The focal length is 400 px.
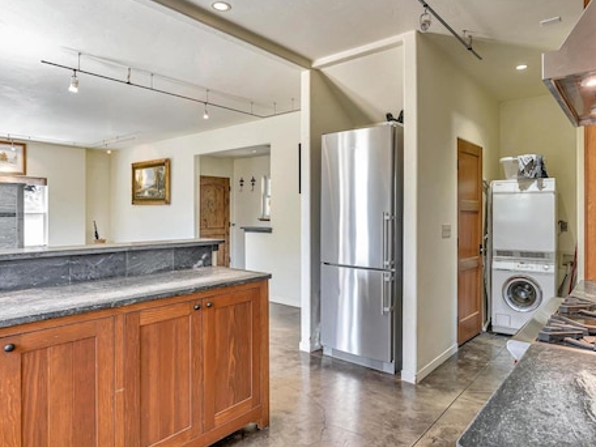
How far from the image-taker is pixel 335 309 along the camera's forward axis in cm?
363

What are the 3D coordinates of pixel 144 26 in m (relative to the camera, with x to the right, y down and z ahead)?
(-1.16, -1.50, 3.16)

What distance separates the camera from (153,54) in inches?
145

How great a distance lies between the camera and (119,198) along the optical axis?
9.08 m

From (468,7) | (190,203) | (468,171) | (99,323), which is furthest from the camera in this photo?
(190,203)

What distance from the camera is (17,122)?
6.50 m

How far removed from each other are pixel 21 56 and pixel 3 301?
300cm

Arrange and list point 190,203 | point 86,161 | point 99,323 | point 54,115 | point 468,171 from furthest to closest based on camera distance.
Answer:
point 86,161 > point 190,203 > point 54,115 > point 468,171 > point 99,323

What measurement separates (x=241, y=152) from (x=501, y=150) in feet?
13.4

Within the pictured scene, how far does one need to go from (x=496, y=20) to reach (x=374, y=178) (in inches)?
58.0

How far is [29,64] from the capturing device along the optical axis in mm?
4039

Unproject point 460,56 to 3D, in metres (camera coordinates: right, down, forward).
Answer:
(1.49, -1.52, 3.53)

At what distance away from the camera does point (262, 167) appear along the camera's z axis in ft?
24.3

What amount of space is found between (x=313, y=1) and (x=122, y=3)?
1.29 metres

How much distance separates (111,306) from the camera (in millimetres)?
1826

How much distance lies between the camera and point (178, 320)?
6.77ft

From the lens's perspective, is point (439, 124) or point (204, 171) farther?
point (204, 171)

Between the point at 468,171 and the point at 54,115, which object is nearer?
the point at 468,171

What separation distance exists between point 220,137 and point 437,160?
4.25 m

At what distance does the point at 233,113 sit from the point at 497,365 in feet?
14.8

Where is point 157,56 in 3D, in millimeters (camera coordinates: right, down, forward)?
(-1265, -1517, 3751)

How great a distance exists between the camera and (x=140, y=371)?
1936mm
